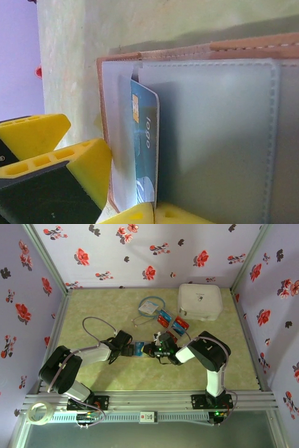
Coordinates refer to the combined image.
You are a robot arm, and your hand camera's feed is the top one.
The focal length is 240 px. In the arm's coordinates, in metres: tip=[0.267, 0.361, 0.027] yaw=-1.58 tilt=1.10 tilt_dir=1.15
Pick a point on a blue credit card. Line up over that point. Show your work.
Blue credit card: pixel (146, 151)
Going straight down, the gripper lands at: (179, 207)
Gap right in the image ≈ -0.014 m
Gap up in the image ≈ 0.022 m
Image right, in the arm's axes = (cos(yaw), sin(yaw)) = (cos(-1.58), sin(-1.58)) = (-0.009, -1.000)
Image up, in the arm's axes = (-sin(yaw), cos(yaw)) = (1.000, -0.009)
Move = gap right · image right + gap up · image up = -0.014 · (-0.009, -1.000) + 0.022 · (1.000, -0.009) = (0.022, 0.014) m
Target = tip + move = (0.267, 0.361) + (0.022, 0.014) = (0.289, 0.375) m
Distance to move = √(0.022² + 0.014²) = 0.026 m
Lined up already (within 0.02 m)? 0.026 ≥ 0.02, so no
